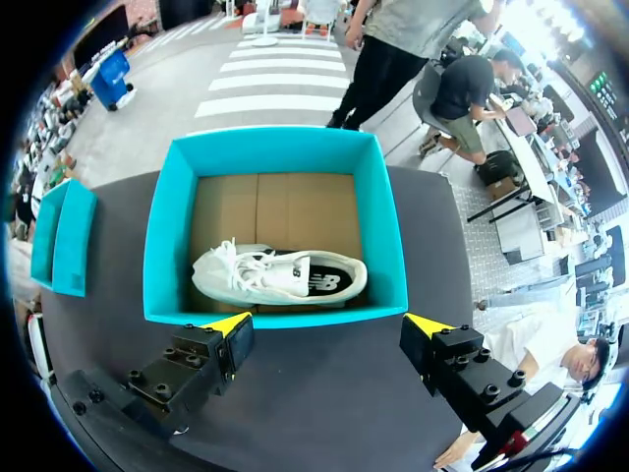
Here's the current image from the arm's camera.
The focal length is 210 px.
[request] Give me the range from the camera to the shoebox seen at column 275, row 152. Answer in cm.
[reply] About 35.6cm.
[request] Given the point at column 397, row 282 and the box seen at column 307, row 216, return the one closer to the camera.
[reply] The point at column 397, row 282.
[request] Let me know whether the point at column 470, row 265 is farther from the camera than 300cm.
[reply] No.
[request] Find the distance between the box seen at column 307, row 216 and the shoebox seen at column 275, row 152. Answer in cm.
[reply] About 14.1cm.
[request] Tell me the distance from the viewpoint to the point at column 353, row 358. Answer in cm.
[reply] About 35.8cm.
